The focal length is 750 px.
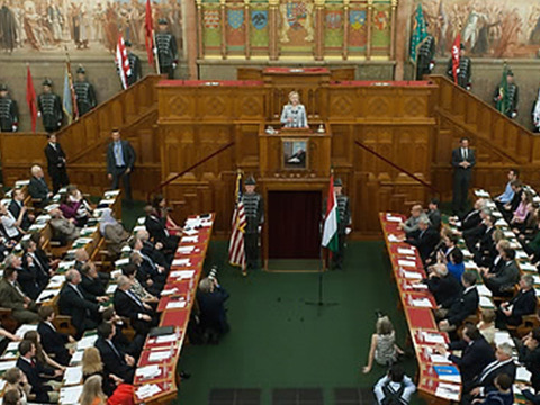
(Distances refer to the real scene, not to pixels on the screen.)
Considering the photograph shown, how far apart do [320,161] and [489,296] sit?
192 inches

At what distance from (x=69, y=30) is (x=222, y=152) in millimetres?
8181

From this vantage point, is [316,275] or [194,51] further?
[194,51]

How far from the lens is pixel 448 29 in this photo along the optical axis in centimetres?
2214

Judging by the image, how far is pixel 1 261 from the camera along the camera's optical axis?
48.7 feet

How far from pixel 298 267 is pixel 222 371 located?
14.3ft

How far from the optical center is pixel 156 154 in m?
20.1

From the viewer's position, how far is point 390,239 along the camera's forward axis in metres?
15.7

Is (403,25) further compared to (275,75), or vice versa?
(403,25)

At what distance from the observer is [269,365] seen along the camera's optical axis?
12800mm

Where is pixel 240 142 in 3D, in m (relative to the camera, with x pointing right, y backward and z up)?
(-0.68, -17.18, 1.37)

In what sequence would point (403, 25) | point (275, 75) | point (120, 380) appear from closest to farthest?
point (120, 380), point (275, 75), point (403, 25)

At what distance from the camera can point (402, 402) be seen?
9.91 meters

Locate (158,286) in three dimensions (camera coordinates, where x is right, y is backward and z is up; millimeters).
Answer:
(-2095, -14152, -1569)

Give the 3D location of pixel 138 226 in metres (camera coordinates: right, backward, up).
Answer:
(-2.79, -16.13, -0.52)

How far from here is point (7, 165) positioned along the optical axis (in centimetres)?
1999

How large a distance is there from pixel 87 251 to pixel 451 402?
8075 millimetres

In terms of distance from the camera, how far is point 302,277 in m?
16.1

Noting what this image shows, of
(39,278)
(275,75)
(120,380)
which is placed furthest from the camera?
(275,75)

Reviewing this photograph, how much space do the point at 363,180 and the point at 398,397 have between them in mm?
8151

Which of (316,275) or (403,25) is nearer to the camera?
(316,275)

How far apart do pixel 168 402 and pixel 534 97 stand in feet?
54.2

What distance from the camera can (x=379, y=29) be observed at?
2137 cm
